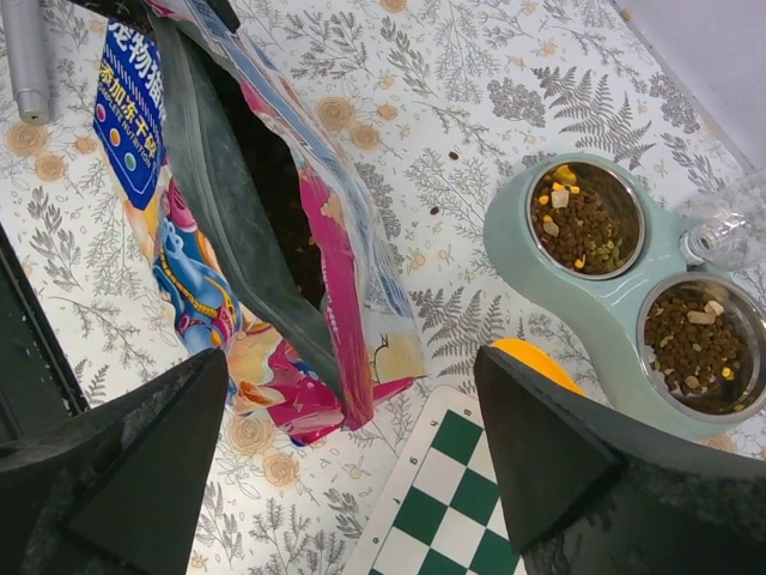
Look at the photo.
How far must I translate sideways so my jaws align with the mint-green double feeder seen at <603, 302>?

8.8 inches right.

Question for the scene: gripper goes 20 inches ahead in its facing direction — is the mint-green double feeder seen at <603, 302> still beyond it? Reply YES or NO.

NO.

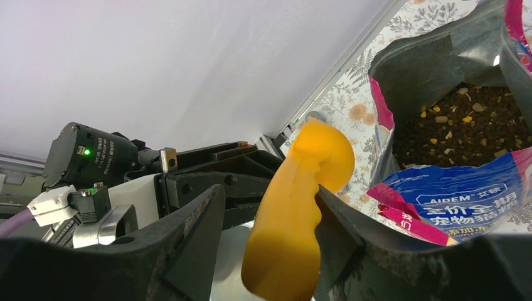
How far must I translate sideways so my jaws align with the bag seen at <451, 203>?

7.1 inches right.

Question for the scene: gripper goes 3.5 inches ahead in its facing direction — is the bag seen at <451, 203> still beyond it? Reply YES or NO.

NO.

